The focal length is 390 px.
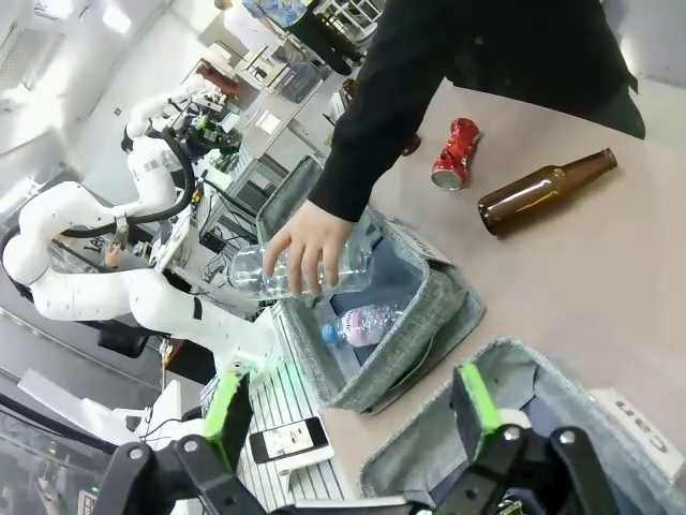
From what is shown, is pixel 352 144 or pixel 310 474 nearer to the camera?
pixel 352 144

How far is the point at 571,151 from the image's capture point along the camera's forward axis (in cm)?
45.6

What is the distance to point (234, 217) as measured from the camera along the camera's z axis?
227.4cm

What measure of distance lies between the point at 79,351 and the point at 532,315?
4.347 metres

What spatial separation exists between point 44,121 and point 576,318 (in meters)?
4.899

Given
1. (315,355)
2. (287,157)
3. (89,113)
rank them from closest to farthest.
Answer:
(315,355), (287,157), (89,113)

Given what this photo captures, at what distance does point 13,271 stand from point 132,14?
4.409 m

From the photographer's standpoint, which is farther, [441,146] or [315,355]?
[441,146]

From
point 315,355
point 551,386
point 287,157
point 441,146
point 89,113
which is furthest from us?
point 89,113

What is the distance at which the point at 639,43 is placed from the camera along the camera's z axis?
1.332m

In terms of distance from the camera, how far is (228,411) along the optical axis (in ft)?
0.388

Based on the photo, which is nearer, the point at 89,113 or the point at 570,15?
the point at 570,15

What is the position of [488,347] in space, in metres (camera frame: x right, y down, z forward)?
(0.133, 0.074, 0.333)

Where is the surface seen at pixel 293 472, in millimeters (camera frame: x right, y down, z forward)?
(-106, 435, 732)

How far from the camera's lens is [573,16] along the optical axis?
1.510ft

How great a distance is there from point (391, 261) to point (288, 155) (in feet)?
9.369

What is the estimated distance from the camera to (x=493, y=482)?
80 mm

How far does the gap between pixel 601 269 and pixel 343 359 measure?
385mm

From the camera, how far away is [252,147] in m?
2.294

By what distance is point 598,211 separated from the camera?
390 millimetres

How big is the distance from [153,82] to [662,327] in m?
5.875

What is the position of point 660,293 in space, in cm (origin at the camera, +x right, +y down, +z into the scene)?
(32.0, 2.7, 29.4)

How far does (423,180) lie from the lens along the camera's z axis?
670 millimetres
